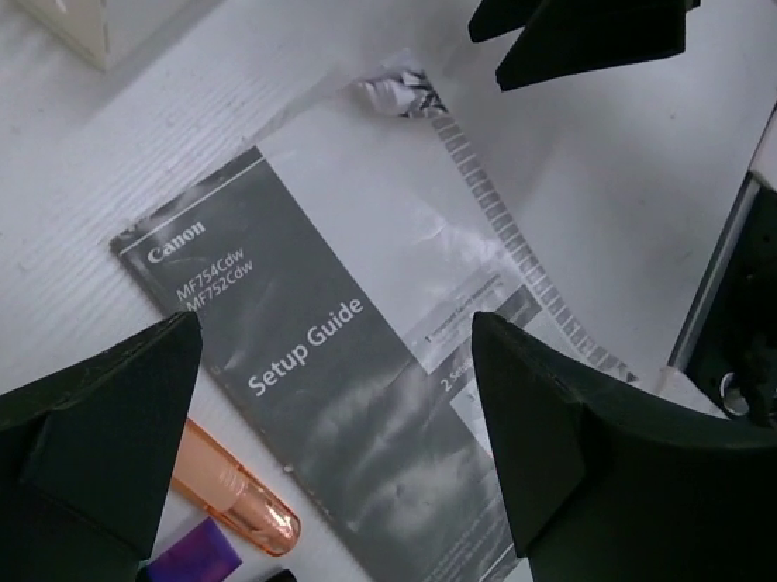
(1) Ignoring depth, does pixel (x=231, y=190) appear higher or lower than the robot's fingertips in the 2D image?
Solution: Higher
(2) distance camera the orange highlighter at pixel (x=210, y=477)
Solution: Approx. 244mm
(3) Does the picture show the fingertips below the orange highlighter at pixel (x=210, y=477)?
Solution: No
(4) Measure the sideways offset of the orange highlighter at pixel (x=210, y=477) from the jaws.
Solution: 58mm to the left
